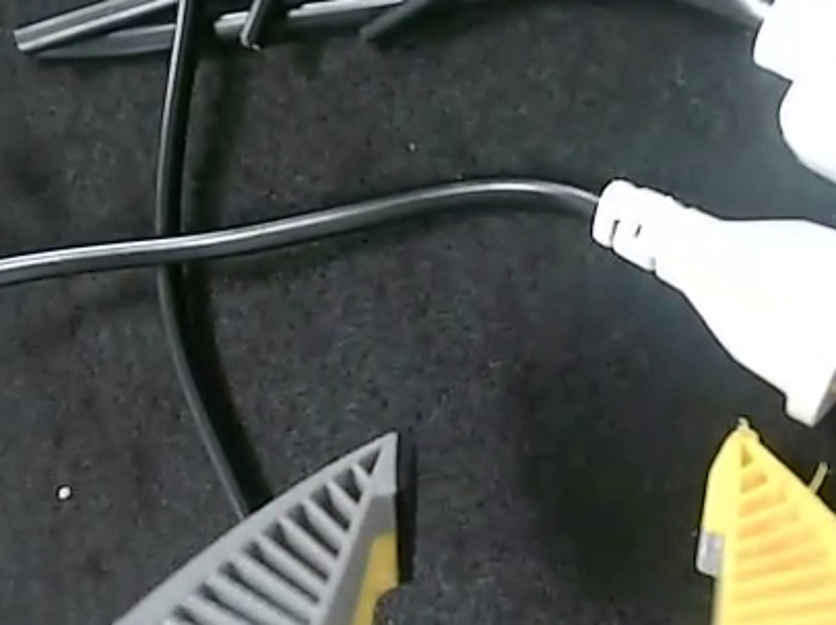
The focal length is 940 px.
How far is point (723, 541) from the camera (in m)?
0.105
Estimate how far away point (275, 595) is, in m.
0.095
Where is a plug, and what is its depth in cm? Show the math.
Location: (793, 293)
Edges: (786, 402), (818, 225)
Size in pixels = sqrt((818 - 786)^2 + (402 - 225)^2) = 180 px
True size ≈ 2.2 cm
Distance from the camera = focal length * true size / size in pixels = 940 * 2.2 / 180 = 11.5 cm
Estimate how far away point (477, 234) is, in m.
0.143
